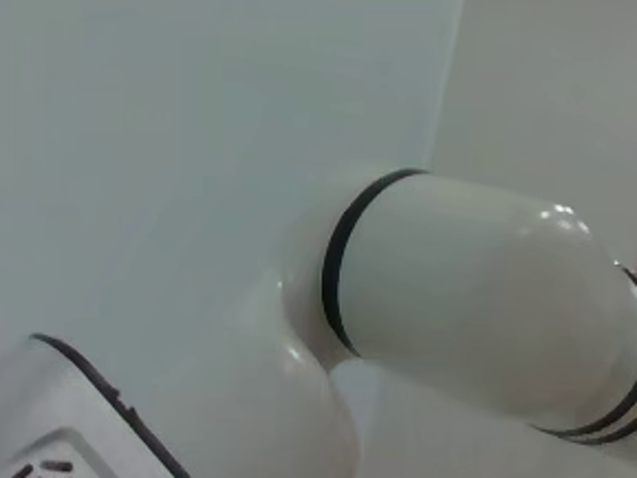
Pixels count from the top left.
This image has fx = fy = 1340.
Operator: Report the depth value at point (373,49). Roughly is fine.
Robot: about 937 mm
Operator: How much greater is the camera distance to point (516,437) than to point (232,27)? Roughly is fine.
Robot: about 834 mm
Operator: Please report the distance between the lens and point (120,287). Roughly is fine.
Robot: about 896 mm
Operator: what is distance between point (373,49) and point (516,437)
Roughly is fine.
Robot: about 938 mm
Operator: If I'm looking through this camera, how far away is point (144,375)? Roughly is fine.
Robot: about 887 mm
